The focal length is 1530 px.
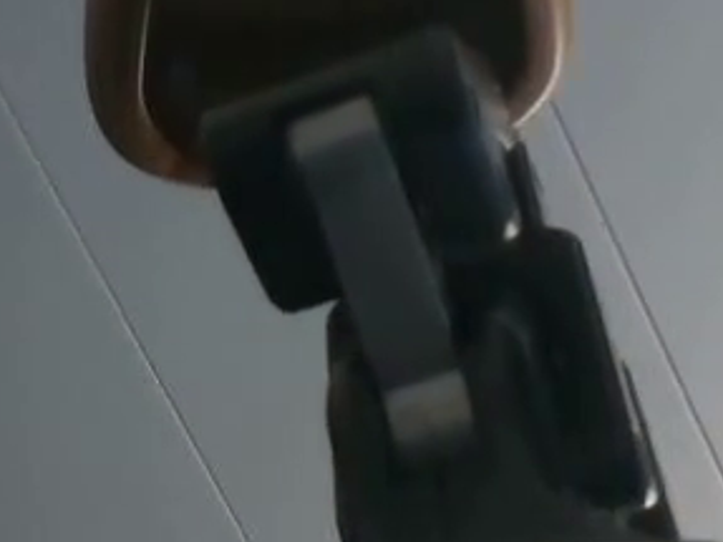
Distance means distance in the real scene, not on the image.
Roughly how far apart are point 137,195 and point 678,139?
1.456 ft

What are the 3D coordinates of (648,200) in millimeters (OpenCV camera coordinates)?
(234, -57, 1282)

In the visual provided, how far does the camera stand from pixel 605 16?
4.072 ft

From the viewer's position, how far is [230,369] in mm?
1308

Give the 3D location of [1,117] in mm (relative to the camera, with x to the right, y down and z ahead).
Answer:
(-297, -127, 1254)

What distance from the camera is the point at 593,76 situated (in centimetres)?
125.4

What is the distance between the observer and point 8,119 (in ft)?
4.117

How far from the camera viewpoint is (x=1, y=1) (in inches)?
48.34

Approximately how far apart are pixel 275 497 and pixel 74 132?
0.363 metres

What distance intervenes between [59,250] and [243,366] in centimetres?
18.5

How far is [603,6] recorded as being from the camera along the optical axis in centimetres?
123.9

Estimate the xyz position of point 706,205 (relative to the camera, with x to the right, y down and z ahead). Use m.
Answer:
(0.280, -0.053, 1.283)

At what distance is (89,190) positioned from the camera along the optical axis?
1.270 metres

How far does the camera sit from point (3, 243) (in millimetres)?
1283

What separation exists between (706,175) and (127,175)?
0.474m

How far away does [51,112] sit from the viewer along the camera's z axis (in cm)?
125.2
